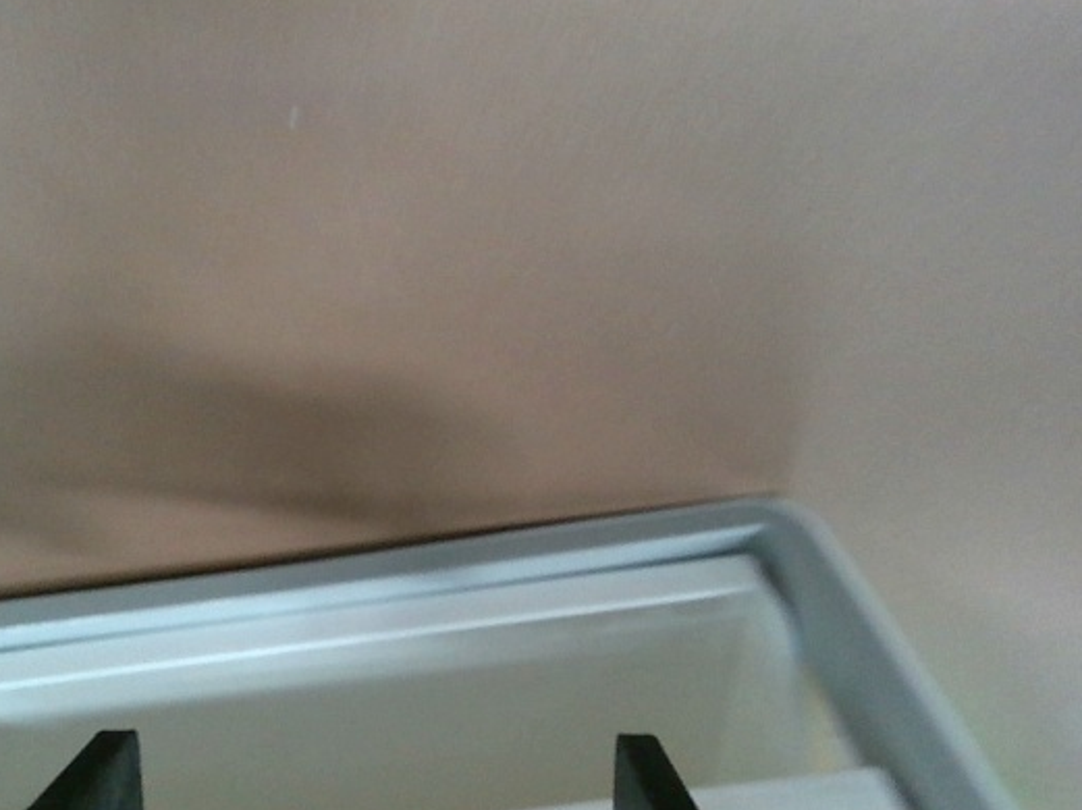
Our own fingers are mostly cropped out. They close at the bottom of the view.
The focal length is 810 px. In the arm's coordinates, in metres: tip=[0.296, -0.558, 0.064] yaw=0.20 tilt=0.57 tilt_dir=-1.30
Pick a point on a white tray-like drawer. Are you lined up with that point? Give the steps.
White tray-like drawer: at (381, 570)
Spot straight below the gripper: (376, 533)
Gap right in the image ≈ 0.001 m
Gap up in the image ≈ -0.005 m
Image right, in the arm's axes = (cos(yaw), sin(yaw)) = (cos(0.20), sin(0.20)) = (0.980, 0.199)
Image up, in the arm's axes = (-sin(yaw), cos(yaw)) = (-0.199, 0.980)
Move = gap right × image right + gap up × image up = 0.001 × (0.980, 0.199) + (-0.005) × (-0.199, 0.980) = (0.002, -0.005) m
New position = tip + move = (0.296, -0.558) + (0.002, -0.005) = (0.298, -0.563) m
Length of the move = √(0.002² + (-0.005)²) = 0.005 m
Lined up (within 0.02 m)? 0.005 < 0.02, so yes
